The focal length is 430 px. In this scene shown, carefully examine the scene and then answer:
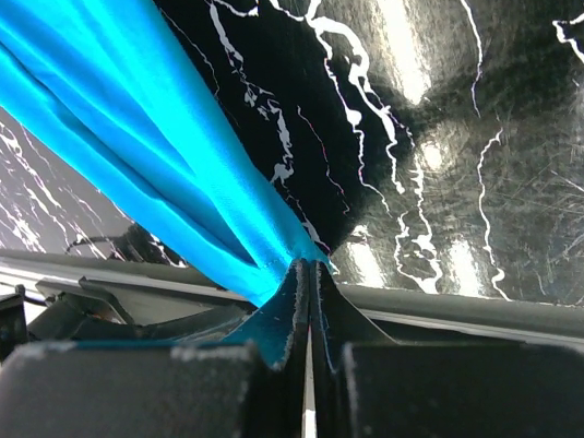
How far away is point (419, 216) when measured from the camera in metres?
0.19

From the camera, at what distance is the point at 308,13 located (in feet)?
0.54

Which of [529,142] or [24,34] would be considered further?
[24,34]

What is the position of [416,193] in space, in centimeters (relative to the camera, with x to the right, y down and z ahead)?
(5.5, -1.1, 18.8)

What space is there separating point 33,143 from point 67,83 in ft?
0.41

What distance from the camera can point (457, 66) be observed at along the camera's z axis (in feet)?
0.48

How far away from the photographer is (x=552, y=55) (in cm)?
12.8

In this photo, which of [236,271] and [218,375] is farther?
[236,271]

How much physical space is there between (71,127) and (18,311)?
134mm

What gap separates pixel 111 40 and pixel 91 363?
0.22 meters

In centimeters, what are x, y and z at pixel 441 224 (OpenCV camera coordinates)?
(6.8, 0.2, 19.0)

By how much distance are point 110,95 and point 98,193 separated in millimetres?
123

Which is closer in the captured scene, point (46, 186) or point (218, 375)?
point (218, 375)

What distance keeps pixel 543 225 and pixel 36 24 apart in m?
0.28

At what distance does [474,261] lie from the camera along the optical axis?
19.3 cm

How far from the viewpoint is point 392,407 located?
3.1cm

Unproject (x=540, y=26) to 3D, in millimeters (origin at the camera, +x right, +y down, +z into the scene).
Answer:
(76, -59, 125)

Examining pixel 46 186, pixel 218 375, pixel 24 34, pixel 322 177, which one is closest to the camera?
pixel 218 375

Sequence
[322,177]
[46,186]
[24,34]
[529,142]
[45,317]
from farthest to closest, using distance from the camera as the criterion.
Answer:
[45,317]
[46,186]
[24,34]
[322,177]
[529,142]

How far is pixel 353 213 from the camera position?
21.5 centimetres

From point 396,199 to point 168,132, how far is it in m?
0.12

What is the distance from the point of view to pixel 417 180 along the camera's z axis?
0.599 ft

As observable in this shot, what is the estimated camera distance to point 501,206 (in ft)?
0.55
